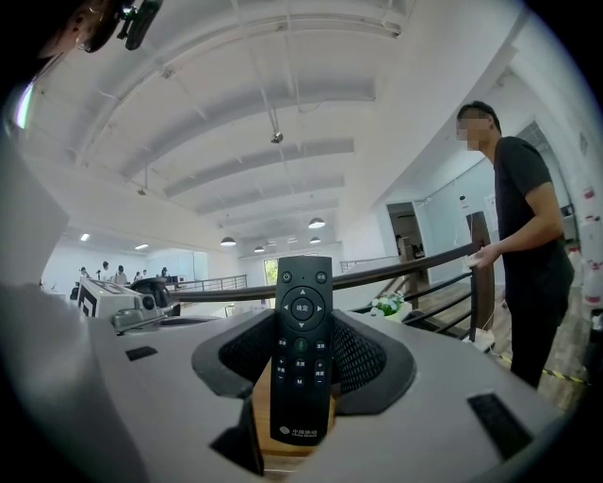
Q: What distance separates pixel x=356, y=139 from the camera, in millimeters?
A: Approximately 2762 millimeters.
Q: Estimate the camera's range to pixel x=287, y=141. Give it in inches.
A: Pixel x=287, y=141 sits about 106.9 inches away.
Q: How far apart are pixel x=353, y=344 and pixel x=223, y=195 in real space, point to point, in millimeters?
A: approx 4748 millimeters
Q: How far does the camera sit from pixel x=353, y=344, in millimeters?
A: It's roughly 65 millimeters from the lens.
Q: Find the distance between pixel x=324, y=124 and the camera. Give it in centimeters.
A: The depth is 234.9 centimeters.
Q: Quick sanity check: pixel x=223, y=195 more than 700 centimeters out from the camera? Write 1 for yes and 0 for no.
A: 0
